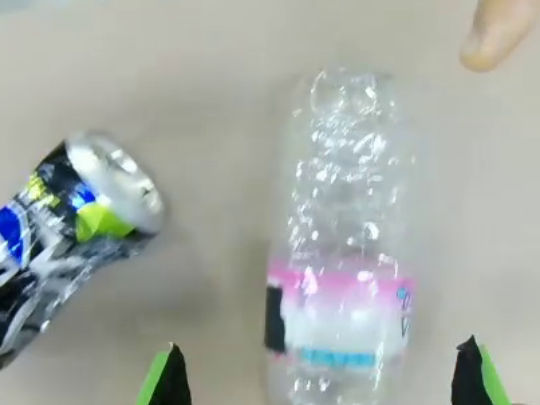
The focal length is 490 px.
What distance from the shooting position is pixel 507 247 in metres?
0.215

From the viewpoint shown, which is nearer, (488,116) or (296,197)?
(296,197)

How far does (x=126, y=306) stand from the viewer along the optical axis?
21.4 centimetres

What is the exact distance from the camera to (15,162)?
0.691 feet

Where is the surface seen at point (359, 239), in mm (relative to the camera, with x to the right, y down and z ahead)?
(32, 13, 174)

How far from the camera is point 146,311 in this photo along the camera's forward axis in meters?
0.214

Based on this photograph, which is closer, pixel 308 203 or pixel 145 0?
pixel 308 203

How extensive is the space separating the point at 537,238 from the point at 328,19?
14.6cm

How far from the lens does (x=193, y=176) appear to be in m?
0.212

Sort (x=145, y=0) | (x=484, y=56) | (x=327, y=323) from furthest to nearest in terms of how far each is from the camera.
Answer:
(x=145, y=0) → (x=327, y=323) → (x=484, y=56)

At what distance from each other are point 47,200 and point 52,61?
8.3 centimetres

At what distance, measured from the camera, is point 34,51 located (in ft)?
0.689

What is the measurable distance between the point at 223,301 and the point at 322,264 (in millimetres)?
64

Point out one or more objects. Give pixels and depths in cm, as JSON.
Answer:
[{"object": "bottle", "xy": [343, 264], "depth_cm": 16.8}]

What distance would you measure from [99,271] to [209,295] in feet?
0.172

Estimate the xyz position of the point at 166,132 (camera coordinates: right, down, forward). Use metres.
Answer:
(-0.046, -0.031, 0.212)

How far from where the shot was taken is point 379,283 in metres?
0.165

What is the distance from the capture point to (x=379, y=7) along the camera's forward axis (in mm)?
212
